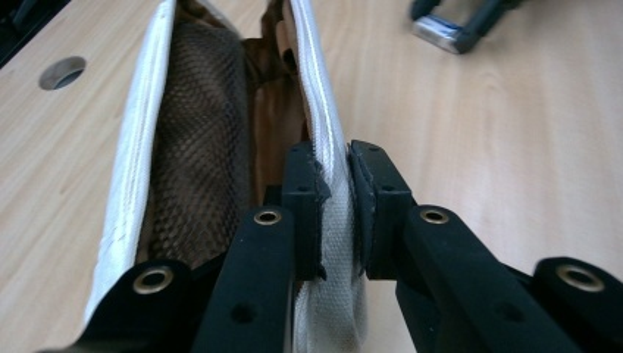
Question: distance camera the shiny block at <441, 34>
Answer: 254 mm

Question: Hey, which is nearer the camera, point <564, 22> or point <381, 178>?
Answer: point <381, 178>

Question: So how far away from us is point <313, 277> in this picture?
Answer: 86 mm

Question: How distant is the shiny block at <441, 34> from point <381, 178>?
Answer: 218 mm

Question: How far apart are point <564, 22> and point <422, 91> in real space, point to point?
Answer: 138 mm

